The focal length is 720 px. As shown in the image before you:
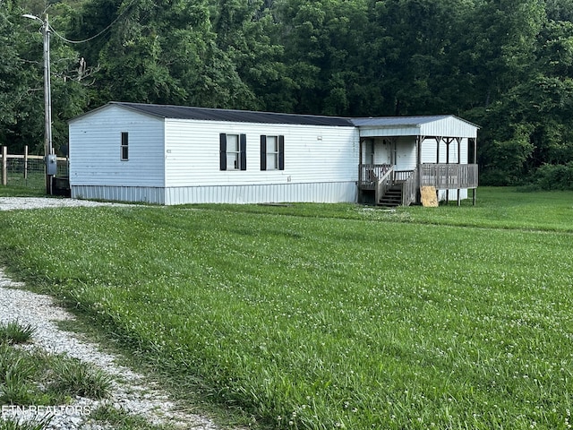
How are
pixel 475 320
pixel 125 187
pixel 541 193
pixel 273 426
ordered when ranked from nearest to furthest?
pixel 273 426 → pixel 475 320 → pixel 125 187 → pixel 541 193

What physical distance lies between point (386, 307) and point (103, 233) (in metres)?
6.91

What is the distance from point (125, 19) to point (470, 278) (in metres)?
32.6

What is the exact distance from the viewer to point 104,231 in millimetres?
12852

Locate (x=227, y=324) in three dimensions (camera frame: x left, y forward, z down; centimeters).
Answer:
(51, 632, 96)

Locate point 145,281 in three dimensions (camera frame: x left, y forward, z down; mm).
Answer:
(1654, 8445, 782)

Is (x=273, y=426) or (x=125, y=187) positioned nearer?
(x=273, y=426)

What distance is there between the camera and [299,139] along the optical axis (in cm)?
2461

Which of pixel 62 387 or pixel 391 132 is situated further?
pixel 391 132

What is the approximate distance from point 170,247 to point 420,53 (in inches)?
1530

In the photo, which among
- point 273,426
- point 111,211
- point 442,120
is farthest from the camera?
point 442,120

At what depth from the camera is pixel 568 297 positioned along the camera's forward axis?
7758 millimetres

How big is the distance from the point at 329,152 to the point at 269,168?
2975 millimetres

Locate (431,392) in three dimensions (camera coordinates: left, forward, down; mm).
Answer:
(-939, 4648, 1147)

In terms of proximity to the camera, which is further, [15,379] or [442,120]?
[442,120]

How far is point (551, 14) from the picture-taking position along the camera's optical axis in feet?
157

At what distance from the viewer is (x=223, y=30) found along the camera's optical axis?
153ft

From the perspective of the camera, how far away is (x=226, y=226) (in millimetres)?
14289

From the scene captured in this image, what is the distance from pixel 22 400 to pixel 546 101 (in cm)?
3904

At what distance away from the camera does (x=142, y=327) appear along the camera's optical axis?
20.7 ft

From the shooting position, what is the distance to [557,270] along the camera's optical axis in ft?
31.7

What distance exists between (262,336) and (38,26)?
1369 inches

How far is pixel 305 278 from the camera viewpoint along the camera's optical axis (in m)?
8.81
